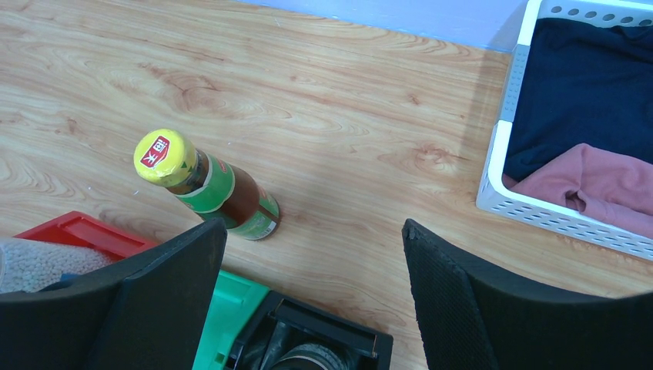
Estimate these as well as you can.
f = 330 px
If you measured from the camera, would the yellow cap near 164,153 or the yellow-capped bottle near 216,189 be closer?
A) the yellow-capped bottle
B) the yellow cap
B)
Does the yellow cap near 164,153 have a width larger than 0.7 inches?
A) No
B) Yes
B)
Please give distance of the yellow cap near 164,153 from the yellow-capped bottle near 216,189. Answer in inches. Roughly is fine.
2 inches.
